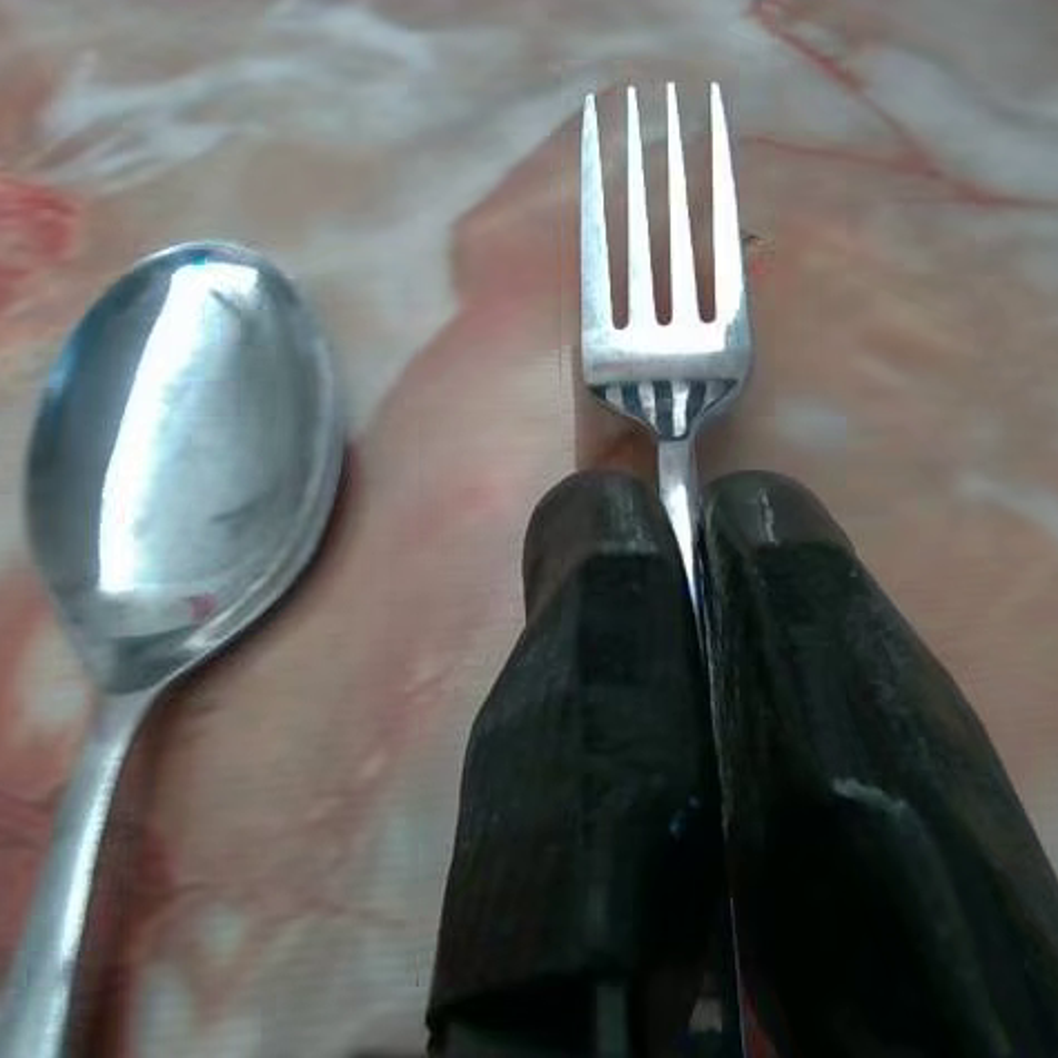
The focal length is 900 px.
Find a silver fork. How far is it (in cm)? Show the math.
Position in the image: (673, 373)
Edge pixels: (582, 353), (749, 349)
Apparent size = √((749 − 582)² + (353 − 349)²) = 167 px
Real size ≈ 2.5 cm
Depth = focal length × real size / apparent size = 900 × 2.5 / 167 = 13.5 cm
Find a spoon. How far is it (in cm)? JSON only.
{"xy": [188, 439], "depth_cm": 11.3}
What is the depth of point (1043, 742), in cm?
10.8
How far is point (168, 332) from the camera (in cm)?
12.0
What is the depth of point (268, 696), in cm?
10.9
